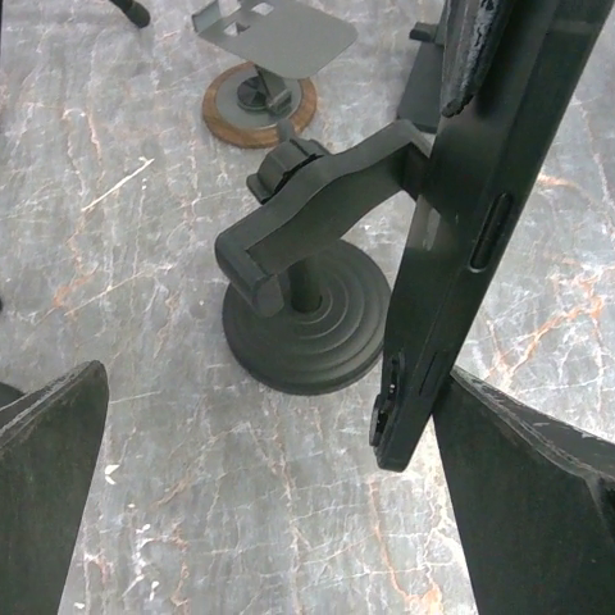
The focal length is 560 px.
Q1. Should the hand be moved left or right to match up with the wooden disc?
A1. left

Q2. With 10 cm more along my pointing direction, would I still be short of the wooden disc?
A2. yes

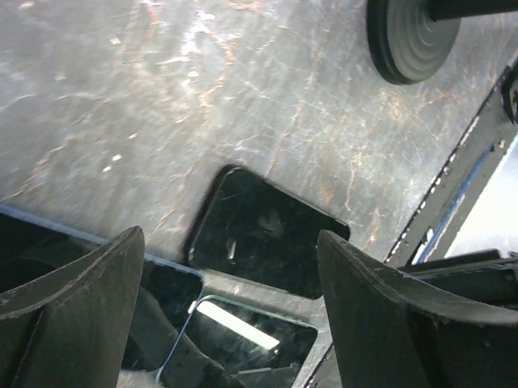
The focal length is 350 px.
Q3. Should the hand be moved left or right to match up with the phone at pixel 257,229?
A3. right

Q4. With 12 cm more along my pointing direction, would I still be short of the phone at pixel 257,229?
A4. no

